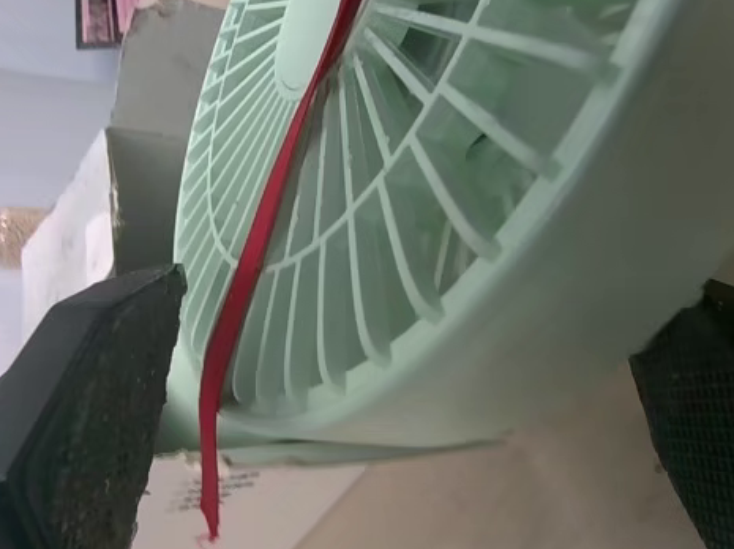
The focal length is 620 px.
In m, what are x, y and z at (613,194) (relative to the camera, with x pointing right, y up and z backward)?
(0.022, 0.007, -0.054)

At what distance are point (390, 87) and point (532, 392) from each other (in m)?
0.043

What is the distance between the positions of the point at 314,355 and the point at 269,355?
14 millimetres

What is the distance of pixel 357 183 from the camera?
7.8 centimetres

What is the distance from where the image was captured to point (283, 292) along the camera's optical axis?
87 mm

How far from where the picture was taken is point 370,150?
0.078m

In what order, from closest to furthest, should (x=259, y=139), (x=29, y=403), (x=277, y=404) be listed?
(x=29, y=403) → (x=277, y=404) → (x=259, y=139)

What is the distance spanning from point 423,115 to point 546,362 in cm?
2.9

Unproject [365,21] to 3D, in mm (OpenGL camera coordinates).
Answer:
(0, 38, -91)

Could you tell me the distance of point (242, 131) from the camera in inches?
5.06

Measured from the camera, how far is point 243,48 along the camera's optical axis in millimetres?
143

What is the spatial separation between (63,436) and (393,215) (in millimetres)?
40

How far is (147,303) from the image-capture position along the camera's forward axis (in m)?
0.085

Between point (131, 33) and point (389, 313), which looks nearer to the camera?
point (389, 313)

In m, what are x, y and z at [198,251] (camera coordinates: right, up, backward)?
(-0.035, 0.005, -0.128)

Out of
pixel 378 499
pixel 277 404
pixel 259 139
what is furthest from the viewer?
pixel 378 499

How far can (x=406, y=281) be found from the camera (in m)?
0.062

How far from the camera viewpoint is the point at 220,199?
0.417 ft

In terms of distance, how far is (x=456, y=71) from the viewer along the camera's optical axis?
0.214 ft

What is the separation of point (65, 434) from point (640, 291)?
0.058 meters

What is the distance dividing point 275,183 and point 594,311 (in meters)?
0.053

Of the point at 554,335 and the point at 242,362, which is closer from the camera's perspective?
the point at 554,335
